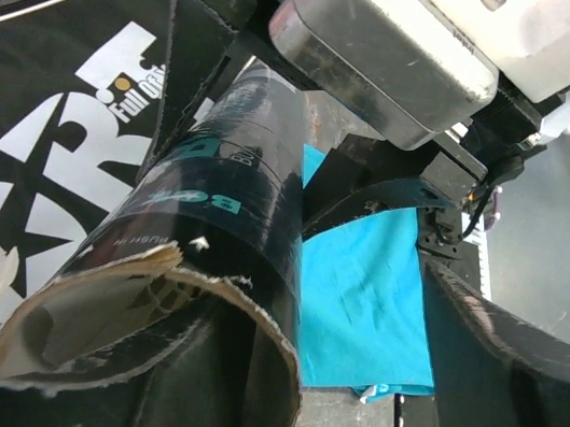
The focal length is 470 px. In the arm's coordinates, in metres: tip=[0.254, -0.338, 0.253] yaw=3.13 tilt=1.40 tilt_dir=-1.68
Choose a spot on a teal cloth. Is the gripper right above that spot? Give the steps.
Teal cloth: pixel (364, 350)
Going straight down, the gripper lands at: (187, 378)
Error right in the picture ≈ 0.140 m
Error up in the picture ≈ 0.032 m
Picture right, in the arm's axes = (cos(yaw), sin(yaw)) = (cos(3.13), sin(3.13)) = (-1.000, 0.012)
Picture up, in the arm's axes = (-sin(yaw), cos(yaw)) = (-0.012, -1.000)
Move = error right × picture right + error up × picture up = 0.140 × (-1.000, 0.012) + 0.032 × (-0.012, -1.000) = (-0.140, -0.030) m
New position = tip + move = (0.254, -0.338) + (-0.140, -0.030) = (0.114, -0.368) m
Distance to move = √((-0.140)² + (-0.030)²) = 0.143 m
Lined up (within 0.02 m)? 0.143 ≥ 0.02, so no
